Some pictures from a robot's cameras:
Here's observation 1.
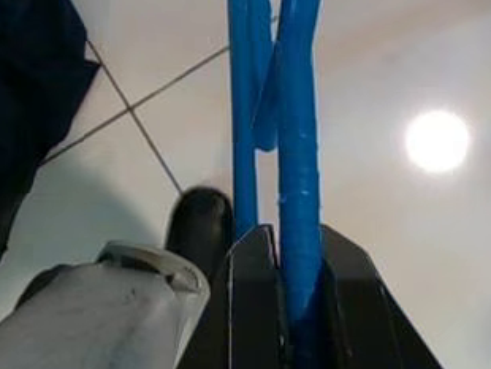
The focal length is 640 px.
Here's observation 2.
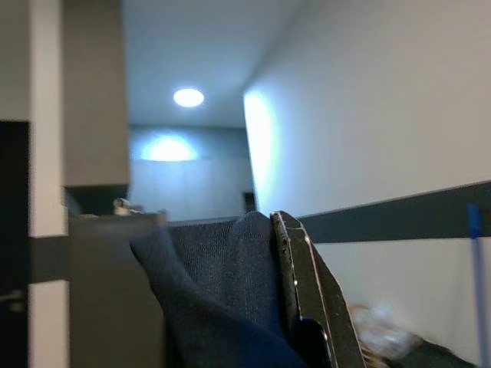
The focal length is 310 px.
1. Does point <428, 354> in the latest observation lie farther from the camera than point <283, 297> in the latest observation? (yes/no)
yes
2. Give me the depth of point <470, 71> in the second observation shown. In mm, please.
865
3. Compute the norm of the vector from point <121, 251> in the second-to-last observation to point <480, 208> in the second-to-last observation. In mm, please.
458
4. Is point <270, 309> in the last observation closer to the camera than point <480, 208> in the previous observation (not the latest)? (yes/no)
yes
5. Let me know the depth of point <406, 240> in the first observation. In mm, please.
677
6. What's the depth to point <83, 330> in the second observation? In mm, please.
933
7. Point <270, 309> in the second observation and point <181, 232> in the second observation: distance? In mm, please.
35
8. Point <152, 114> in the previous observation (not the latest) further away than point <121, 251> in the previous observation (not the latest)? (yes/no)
yes
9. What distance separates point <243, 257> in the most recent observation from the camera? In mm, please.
85
